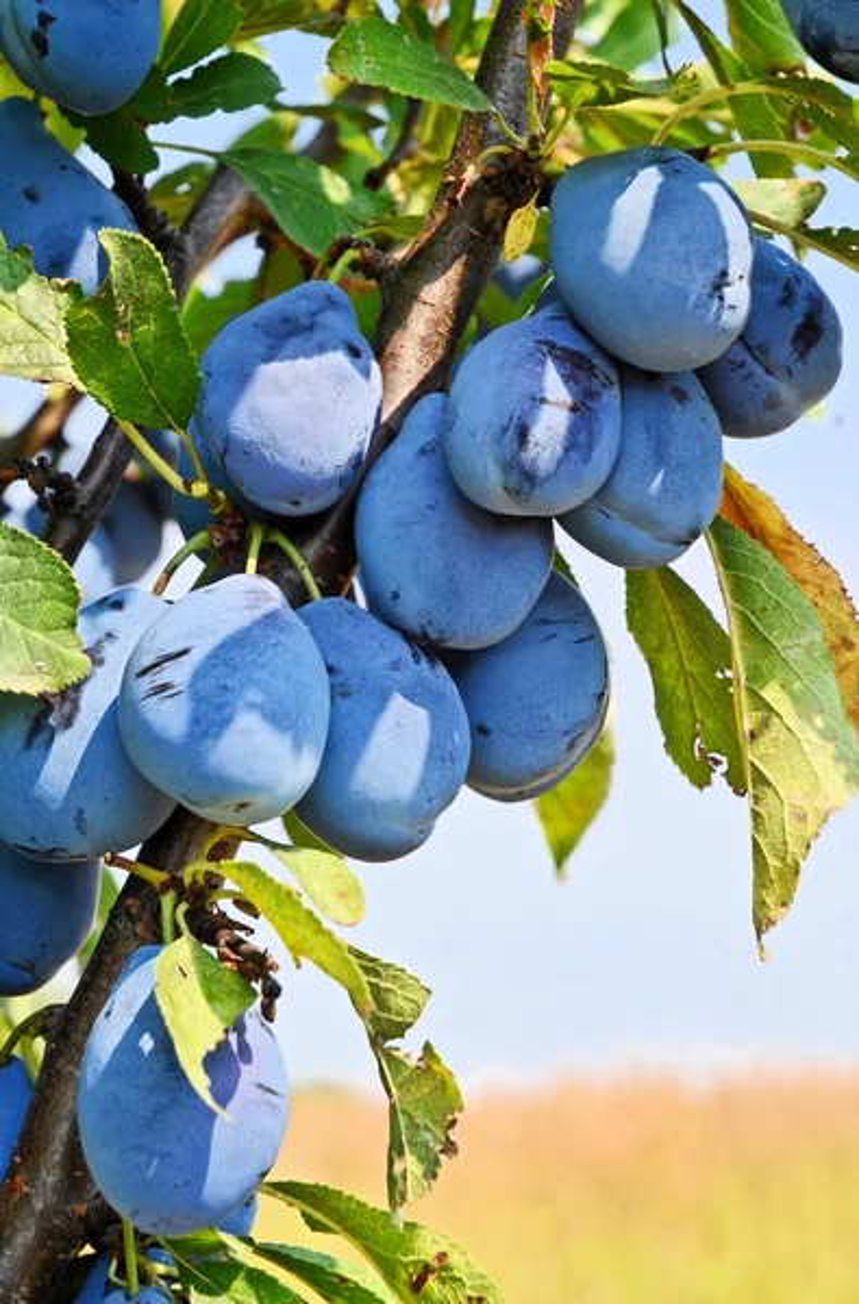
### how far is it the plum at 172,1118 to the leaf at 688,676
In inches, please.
6.3 in.

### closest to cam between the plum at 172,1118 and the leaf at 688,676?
The plum.

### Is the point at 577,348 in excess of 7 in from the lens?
Yes.

